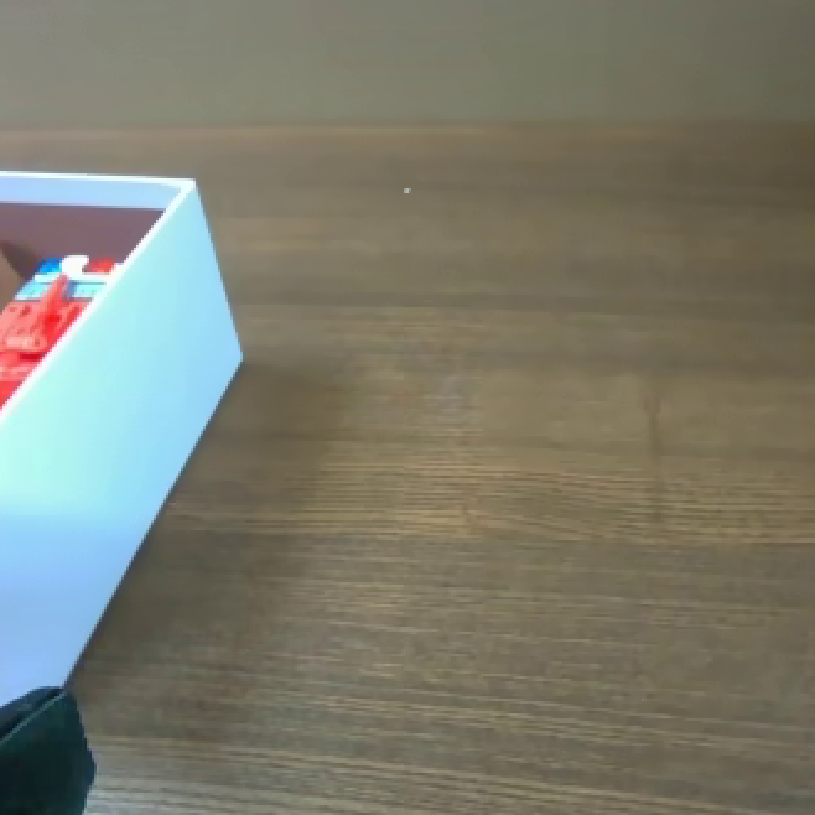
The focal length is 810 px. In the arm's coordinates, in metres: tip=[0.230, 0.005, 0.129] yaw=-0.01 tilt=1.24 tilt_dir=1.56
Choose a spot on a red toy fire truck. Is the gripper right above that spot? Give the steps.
Red toy fire truck: pixel (33, 320)
Where the gripper would land: below the image
Offset right in the image ≈ -0.164 m
Offset up in the image ≈ 0.196 m
Image right, in the arm's axes = (cos(yaw), sin(yaw)) = (cos(-0.01), sin(-0.01)) = (1.000, -0.010)
Image up, in the arm's axes = (-sin(yaw), cos(yaw)) = (0.010, 1.000)
Move = offset right * image right + offset up * image up = -0.164 * (1.000, -0.010) + 0.196 * (0.010, 1.000) = (-0.162, 0.198) m
New position = tip + move = (0.230, 0.005) + (-0.162, 0.198) = (0.068, 0.203) m
Length of the move = sqrt((-0.162)^2 + 0.198^2) = 0.256 m
Lined up (within 0.02 m)? 0.256 >= 0.02, so no
